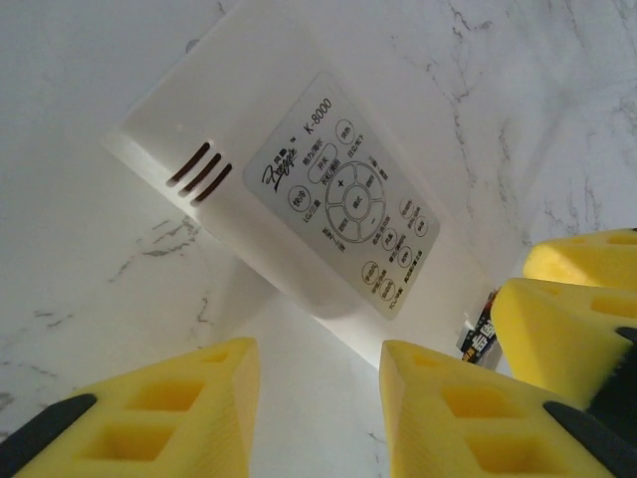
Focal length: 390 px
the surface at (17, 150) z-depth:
7.3 cm
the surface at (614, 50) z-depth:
25.5 cm
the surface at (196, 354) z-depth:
8.0 cm
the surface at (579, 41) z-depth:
22.1 cm
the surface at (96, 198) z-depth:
8.1 cm
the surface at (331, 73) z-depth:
9.3 cm
